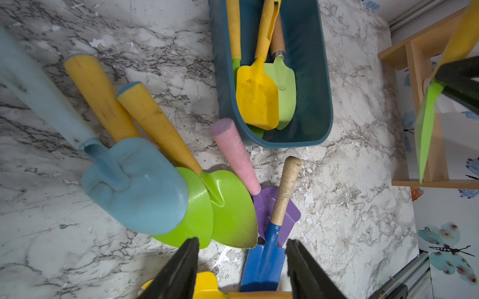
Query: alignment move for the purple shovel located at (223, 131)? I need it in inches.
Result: 0.6 inches to the left and 1.3 inches up, then it's aligned.
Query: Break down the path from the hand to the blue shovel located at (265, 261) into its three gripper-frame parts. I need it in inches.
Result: The blue shovel located at (265, 261) is 1.3 inches to the right, 5.4 inches down and 3.1 inches forward.
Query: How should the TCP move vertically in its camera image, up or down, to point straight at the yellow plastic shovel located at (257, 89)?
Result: Should be up.
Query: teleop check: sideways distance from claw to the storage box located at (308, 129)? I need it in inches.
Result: 4.1 inches to the right, more or less.
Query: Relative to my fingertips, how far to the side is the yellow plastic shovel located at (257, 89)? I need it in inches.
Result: 0.9 inches to the right, approximately.
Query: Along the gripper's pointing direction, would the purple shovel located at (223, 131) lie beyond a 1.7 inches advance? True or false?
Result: true
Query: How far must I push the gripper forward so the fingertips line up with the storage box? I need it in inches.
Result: 7.4 inches or so.
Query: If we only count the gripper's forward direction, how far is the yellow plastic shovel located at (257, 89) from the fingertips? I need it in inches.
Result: Around 7.8 inches to go.
